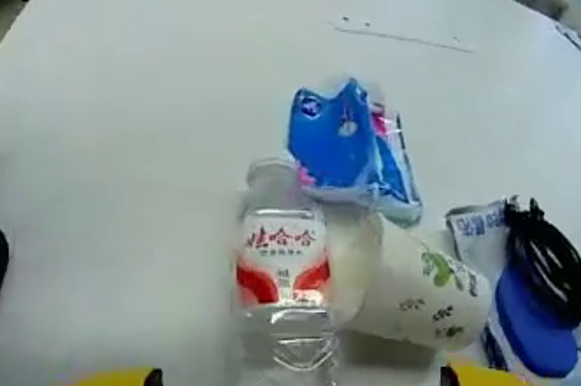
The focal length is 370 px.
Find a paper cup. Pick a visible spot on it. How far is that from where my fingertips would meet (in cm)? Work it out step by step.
Where the fingertips would meet: pixel (295, 351), depth ≈ 12.4 cm
Paper cup: pixel (422, 299), depth ≈ 17.4 cm
Forward = object depth − fingertip depth = 17.4 − 12.4 = 5.0 cm
Right of the fingertips ≈ 6.2 cm
Down from the fingertips ≈ -0.6 cm
Total distance = √(forward² + right² + down²) = √(5.0² + 6.2² + (-0.6)²) = 8.0 cm
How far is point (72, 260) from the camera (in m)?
0.196
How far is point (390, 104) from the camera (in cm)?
37.4
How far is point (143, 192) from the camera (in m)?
0.238
